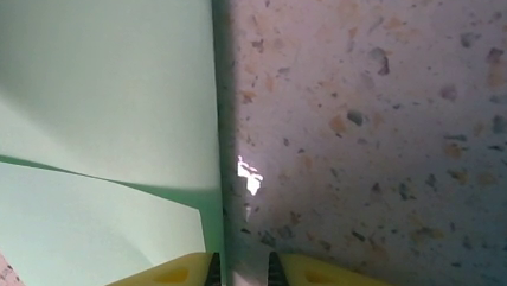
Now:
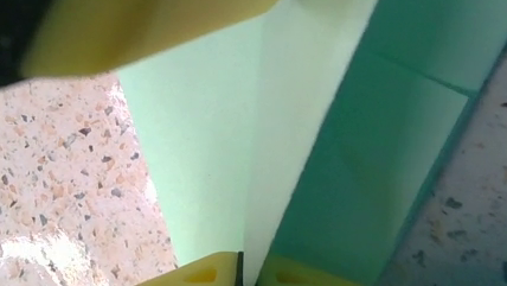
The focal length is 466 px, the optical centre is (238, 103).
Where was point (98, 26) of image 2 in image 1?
moved
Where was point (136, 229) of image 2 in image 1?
out of view
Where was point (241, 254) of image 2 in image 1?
on the gripper
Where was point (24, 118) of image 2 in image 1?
out of view
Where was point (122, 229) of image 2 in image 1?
out of view
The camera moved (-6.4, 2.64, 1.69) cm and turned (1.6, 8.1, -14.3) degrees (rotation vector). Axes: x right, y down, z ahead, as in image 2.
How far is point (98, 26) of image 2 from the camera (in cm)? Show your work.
Match in image 1: it moved, so can't triangulate
Depth ≈ 3.4 cm
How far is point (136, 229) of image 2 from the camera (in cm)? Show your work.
Match in image 1: out of view, so can't triangulate
Depth ≈ 10.9 cm
